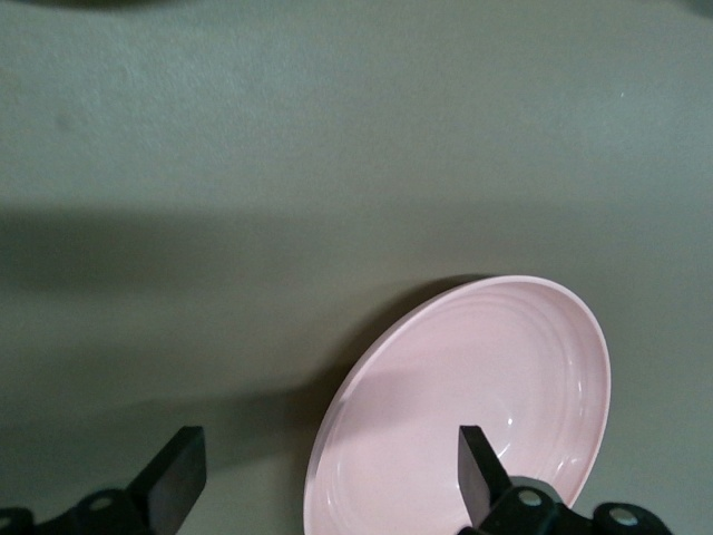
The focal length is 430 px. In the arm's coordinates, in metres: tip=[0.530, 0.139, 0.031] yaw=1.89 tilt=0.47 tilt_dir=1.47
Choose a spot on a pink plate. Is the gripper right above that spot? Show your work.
Pink plate: at (479, 380)
Where the gripper would land: (302, 388)
Offset right in the image ~ 0.103 m
Offset up in the image ~ -0.021 m
Image right, in the arm's axes = (cos(yaw), sin(yaw)) = (cos(1.89), sin(1.89)) = (-0.314, 0.949)
Image up, in the arm's axes = (-sin(yaw), cos(yaw)) = (-0.949, -0.314)
Move = offset right * image right + offset up * image up = 0.103 * (-0.314, 0.949) + (-0.021) * (-0.949, -0.314) = (-0.012, 0.104) m
New position = tip + move = (0.530, 0.139) + (-0.012, 0.104) = (0.518, 0.243) m
Length of the move = sqrt((-0.012)**2 + 0.104**2) = 0.105 m
Lined up (within 0.02 m)? 0.105 >= 0.02, so no
